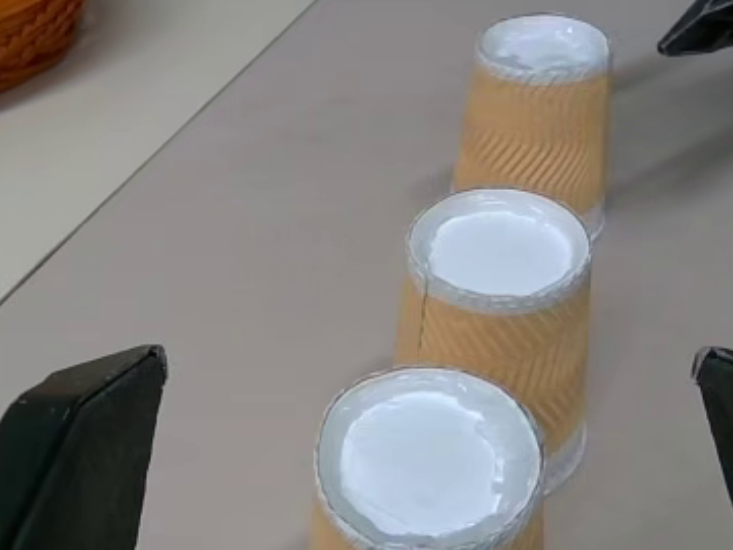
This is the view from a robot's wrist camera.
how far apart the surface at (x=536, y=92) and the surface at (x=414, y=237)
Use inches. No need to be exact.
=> 4 inches.
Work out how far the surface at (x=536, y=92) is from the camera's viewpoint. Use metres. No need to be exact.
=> 0.30 metres.
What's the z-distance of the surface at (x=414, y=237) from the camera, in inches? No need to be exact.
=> 9 inches.
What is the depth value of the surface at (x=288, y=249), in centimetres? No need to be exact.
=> 36 centimetres.
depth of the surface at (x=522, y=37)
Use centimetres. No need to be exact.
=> 32 centimetres.
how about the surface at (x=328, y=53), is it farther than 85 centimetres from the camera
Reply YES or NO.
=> NO.
